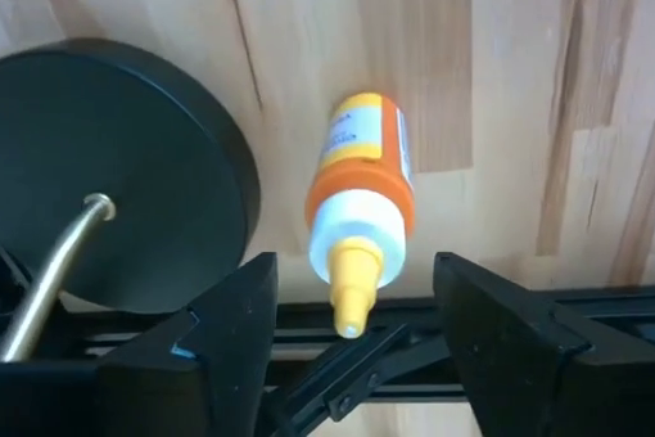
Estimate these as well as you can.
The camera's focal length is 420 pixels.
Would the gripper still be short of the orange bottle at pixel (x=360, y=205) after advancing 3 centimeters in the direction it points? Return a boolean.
False
